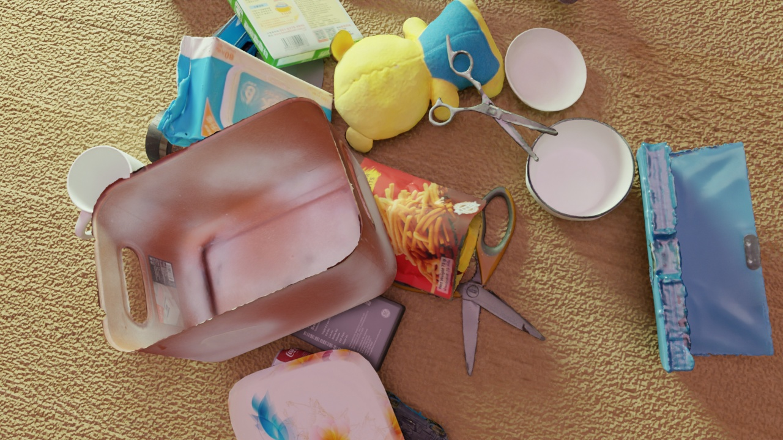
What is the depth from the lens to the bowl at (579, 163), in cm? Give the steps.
Edges: (525, 170), (634, 170)
Physical size across the line of sight ≈ 12.4 cm
Size in pixels = 634 - 525 = 109 px
Focal length ≈ 560 px
Depth = focal length · physical size / size in pixels = 560 · 12.4 / 109 = 63.7 cm
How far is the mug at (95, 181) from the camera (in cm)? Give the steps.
Edges: (131, 156), (75, 234)
Physical size across the line of sight ≈ 11.8 cm
Size in pixels = √((131 - 75)² + (234 - 156)²) = 96 px
Depth = focal length · physical size / size in pixels = 560 · 11.8 / 96 = 68.8 cm
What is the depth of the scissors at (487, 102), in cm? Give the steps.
Edges: (446, 36), (557, 134)
Physical size across the line of sight ≈ 16.3 cm
Size in pixels = √((557 - 446)² + (134 - 36)²) = 148 px
Depth = focal length · physical size / size in pixels = 560 · 16.3 / 148 = 61.7 cm
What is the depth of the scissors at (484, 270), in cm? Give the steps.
Edges: (500, 187), (535, 337)
Physical size across the line of sight ≈ 18.1 cm
Size in pixels = √((535 - 500)² + (337 - 187)²) = 154 px
Depth = focal length · physical size / size in pixels = 560 · 18.1 / 154 = 65.8 cm
